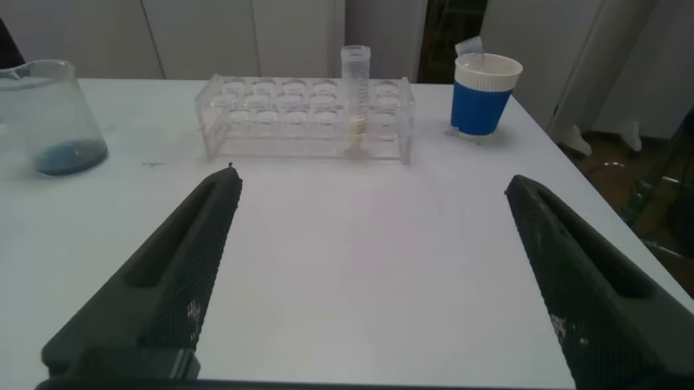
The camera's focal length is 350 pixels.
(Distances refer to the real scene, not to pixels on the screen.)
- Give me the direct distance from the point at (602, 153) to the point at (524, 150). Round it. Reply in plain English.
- Estimated: 65in.
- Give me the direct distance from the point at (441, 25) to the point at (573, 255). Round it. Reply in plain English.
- Estimated: 115in.
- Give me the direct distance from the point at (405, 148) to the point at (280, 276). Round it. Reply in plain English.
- Estimated: 8in.
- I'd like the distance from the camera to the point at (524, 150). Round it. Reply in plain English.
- 17in.
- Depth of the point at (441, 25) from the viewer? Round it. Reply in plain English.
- 103in or so.
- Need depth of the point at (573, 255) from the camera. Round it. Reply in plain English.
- Depth: 3in.
